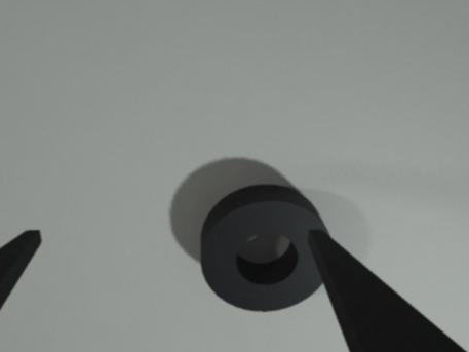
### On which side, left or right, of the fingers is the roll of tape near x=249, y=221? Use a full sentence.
Horizontally, the roll of tape near x=249, y=221 is offset from the gripper to the right.

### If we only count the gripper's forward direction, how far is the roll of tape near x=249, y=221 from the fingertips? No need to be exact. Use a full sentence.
For the fingertips to be even with the roll of tape near x=249, y=221, the arm must advance 0.07 metres.

